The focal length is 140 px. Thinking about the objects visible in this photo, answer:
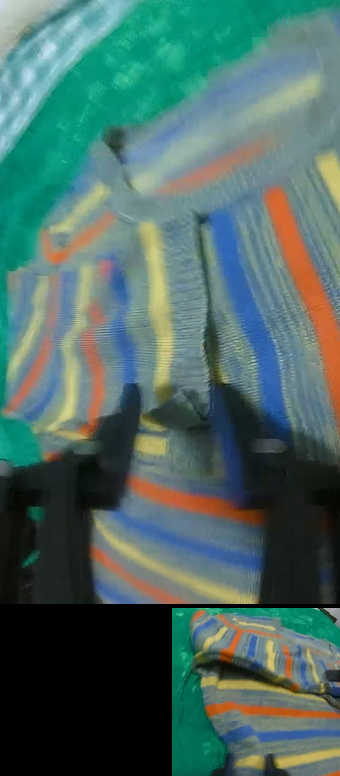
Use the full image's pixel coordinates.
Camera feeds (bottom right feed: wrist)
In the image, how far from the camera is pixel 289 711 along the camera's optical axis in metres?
0.160

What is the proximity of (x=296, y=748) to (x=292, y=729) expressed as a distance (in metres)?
0.021

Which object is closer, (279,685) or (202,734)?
(202,734)

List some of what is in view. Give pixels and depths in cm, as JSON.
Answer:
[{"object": "striped sweater", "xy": [297, 715], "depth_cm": 16.0}]

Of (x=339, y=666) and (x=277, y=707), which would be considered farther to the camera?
(x=339, y=666)

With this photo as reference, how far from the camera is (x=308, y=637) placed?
13.12 inches

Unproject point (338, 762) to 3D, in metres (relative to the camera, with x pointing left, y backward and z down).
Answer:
(-0.102, -0.138, 0.080)

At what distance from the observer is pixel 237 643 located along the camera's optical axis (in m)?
0.170

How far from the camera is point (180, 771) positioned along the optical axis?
9.0 centimetres

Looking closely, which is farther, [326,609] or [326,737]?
[326,609]

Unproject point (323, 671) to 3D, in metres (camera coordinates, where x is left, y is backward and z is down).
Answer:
(-0.119, -0.236, -0.040)

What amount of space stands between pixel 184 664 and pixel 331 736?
0.207m

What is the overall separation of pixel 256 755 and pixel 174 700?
0.097 meters

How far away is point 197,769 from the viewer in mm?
97

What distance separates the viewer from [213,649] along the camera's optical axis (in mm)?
147

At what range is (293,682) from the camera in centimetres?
17.8

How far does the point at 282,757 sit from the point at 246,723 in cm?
4.7

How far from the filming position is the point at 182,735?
0.364 feet
